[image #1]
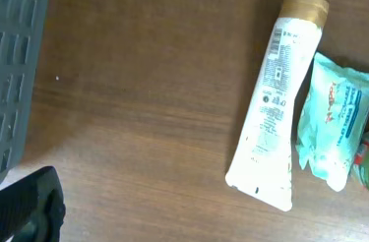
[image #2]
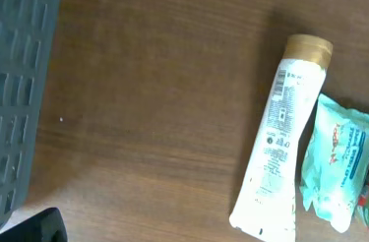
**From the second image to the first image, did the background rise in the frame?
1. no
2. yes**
2

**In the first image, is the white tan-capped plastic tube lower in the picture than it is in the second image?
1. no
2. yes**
1

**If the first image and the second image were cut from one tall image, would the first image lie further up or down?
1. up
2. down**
2

